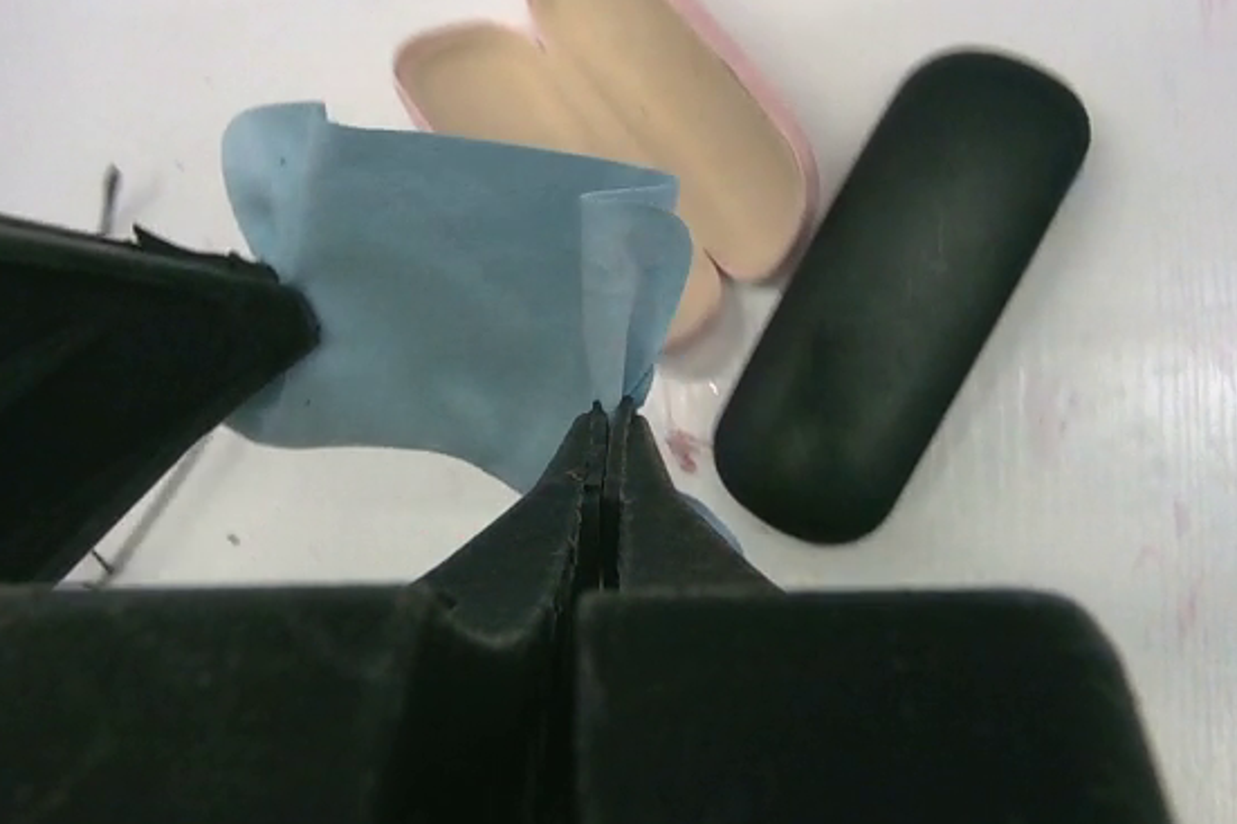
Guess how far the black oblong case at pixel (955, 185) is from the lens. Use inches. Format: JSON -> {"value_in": 10.0}
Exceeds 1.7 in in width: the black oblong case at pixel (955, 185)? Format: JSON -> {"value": true}
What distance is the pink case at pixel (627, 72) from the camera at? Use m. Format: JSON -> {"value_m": 0.342}
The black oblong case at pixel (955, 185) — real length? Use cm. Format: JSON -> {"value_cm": 15.7}
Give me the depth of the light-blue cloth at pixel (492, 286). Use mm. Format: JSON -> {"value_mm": 154}
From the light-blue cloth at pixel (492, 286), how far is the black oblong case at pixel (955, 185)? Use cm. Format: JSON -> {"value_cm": 15.5}
